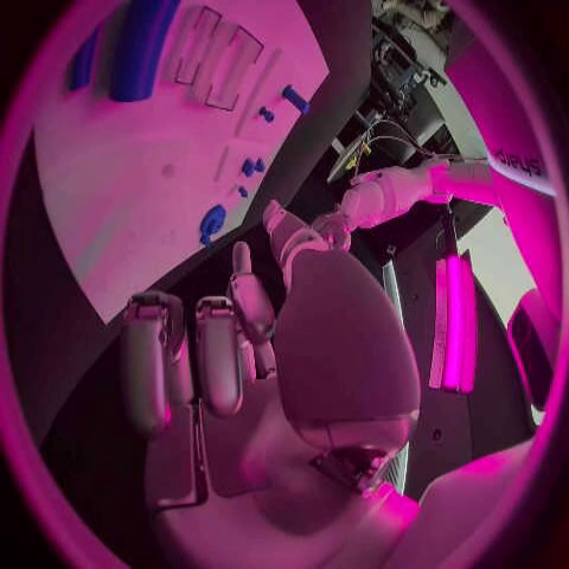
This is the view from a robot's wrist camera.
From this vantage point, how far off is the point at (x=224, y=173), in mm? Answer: Close to 227 mm.
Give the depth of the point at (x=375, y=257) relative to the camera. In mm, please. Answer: It's roughly 2693 mm from the lens.
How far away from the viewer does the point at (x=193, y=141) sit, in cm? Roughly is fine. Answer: Roughly 14 cm.
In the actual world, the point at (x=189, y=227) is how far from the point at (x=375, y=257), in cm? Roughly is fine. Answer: Around 315 cm, point to point.
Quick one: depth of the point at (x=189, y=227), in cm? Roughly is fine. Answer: About 25 cm from the camera.
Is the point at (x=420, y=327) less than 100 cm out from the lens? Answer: Nope
